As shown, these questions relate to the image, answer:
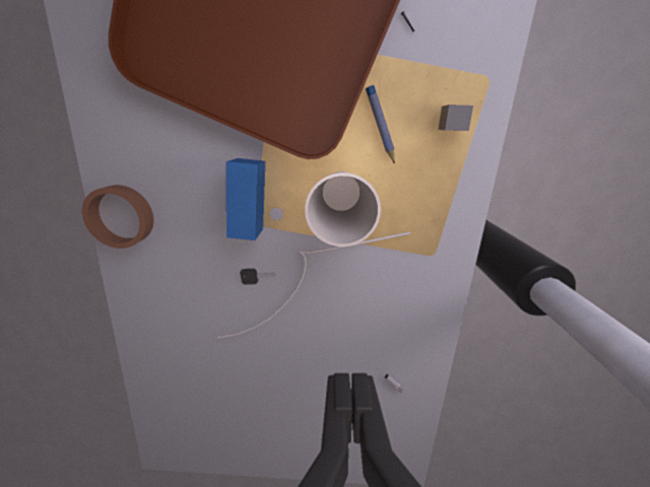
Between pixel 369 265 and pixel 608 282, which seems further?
pixel 608 282

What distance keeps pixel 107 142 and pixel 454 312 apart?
0.593m

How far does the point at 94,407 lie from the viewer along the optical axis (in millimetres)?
1610

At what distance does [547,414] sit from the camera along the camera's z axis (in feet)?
5.020

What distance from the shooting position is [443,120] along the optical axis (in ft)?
1.352

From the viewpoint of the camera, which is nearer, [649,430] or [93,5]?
[93,5]

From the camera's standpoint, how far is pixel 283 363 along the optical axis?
0.577 metres

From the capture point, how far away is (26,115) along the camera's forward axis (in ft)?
3.727

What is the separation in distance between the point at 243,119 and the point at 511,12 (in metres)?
0.359

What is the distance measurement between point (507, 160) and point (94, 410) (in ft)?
7.250

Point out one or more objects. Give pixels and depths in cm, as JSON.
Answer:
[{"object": "tray", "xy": [255, 62], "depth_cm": 40.8}, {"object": "cup", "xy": [342, 209], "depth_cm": 47.0}, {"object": "key", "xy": [253, 276], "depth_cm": 51.4}, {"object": "coin", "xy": [276, 213], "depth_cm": 47.7}, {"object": "marker", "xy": [381, 121], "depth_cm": 41.9}, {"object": "block", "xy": [245, 198], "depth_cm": 41.8}]

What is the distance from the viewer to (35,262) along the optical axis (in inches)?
52.66

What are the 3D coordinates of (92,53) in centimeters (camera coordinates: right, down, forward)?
(-30.3, -24.9, 41.5)

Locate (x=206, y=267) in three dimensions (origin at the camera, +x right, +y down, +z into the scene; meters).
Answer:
(-0.192, 0.039, 0.516)

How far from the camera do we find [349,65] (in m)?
0.406

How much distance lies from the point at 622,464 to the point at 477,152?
2170mm

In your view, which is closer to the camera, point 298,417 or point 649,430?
point 298,417

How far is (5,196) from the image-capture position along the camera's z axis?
48.91 inches
